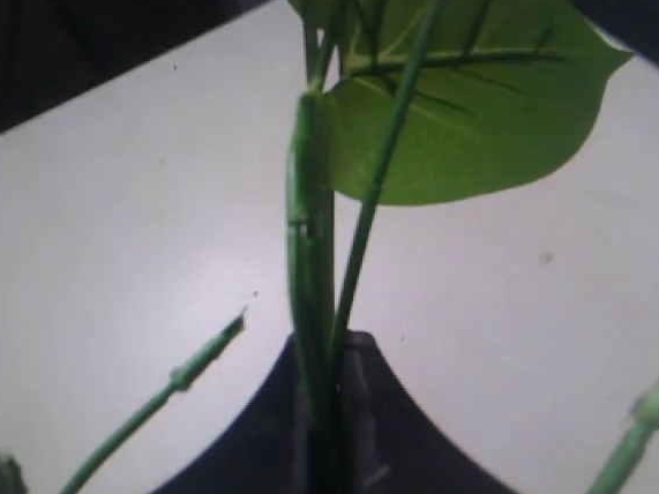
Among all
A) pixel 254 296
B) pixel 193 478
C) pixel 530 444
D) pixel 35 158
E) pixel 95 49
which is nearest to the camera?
pixel 193 478

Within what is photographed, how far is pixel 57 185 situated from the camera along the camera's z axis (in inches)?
20.59

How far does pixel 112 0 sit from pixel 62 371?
1.33 meters

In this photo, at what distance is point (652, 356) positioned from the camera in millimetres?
365

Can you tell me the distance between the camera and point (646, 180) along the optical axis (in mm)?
430

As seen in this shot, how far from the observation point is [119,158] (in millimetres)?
527

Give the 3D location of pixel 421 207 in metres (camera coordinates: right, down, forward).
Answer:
(0.073, -0.031, 0.446)

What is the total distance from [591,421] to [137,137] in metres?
0.44

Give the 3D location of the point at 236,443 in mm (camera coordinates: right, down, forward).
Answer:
(-12, 26, 77)

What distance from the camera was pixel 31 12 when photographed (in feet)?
4.79

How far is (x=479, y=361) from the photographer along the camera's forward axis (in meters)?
0.38

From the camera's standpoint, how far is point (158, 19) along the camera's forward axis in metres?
1.50

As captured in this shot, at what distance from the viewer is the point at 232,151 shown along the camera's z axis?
1.663ft

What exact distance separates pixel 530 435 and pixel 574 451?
25 millimetres

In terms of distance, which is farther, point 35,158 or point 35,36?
point 35,36

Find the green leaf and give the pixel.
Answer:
(462, 120)

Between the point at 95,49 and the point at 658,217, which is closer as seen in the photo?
the point at 658,217

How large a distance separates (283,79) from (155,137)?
134mm
